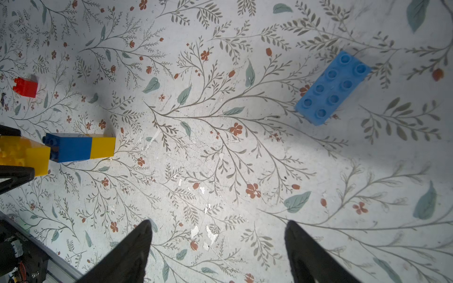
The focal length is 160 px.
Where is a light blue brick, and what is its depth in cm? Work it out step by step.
Location: (331, 88)
Edge pixels: (319, 77), (345, 99)
Span in the image = √((345 - 319)² + (99 - 77)²) = 34 px
True span ≈ 3.2 cm
Distance from the camera = focal length · true span / span in the image = 160 · 3.2 / 34 = 15.1 cm
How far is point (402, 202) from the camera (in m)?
0.16
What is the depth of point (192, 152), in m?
0.23
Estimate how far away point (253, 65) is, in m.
0.20
